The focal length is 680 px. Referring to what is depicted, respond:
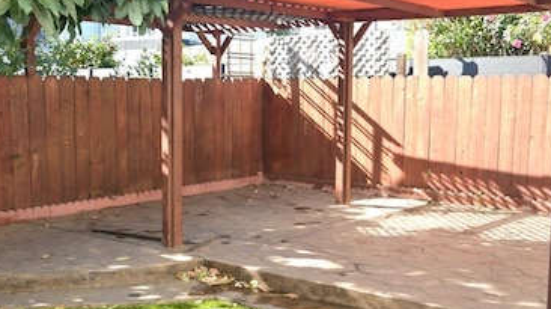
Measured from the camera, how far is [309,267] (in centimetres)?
597

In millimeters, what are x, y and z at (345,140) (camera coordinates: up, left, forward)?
(189, -990, 9547)

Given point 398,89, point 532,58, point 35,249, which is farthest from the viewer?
point 532,58

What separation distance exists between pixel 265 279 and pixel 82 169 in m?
4.08

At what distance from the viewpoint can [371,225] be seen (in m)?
7.95

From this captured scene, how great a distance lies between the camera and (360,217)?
847 cm

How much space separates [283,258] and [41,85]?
4.07m

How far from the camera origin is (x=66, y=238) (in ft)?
23.7

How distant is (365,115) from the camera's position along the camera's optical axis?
409 inches

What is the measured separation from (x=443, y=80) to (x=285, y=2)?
2861mm

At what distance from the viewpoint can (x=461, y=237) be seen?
7222 mm

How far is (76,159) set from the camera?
8.92 m

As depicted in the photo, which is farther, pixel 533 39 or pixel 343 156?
pixel 533 39

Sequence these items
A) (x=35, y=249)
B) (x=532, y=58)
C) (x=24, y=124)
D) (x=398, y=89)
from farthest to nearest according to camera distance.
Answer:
(x=532, y=58), (x=398, y=89), (x=24, y=124), (x=35, y=249)

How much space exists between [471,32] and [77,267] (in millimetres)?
11013

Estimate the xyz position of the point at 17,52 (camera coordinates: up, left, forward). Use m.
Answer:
(1.48, 3.73, 10.17)

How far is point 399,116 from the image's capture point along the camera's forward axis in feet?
32.8

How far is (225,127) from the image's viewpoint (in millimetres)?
11038

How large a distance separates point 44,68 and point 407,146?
726cm

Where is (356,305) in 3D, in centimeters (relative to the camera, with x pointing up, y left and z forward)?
(-117, -63, 524)

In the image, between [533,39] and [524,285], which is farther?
[533,39]

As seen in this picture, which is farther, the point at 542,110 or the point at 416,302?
the point at 542,110

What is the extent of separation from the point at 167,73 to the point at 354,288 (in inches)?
114
